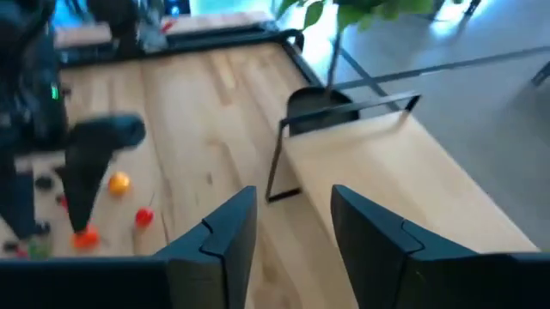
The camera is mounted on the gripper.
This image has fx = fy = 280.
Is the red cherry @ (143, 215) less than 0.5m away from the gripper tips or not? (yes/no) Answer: Yes.
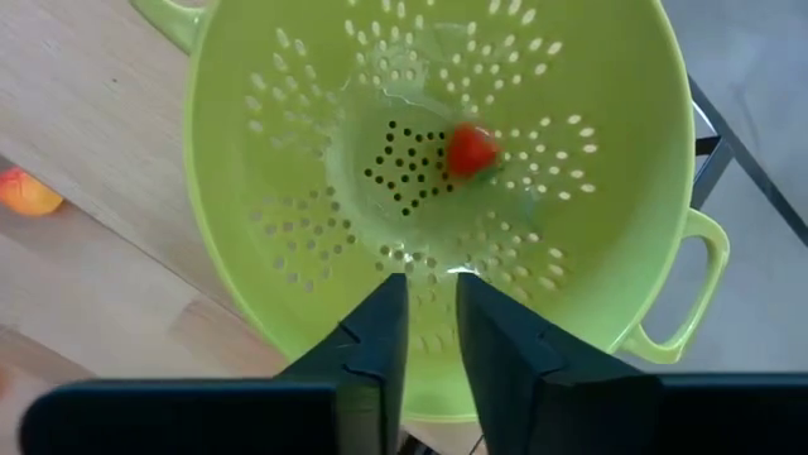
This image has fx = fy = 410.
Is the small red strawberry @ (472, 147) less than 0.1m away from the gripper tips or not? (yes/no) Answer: Yes.
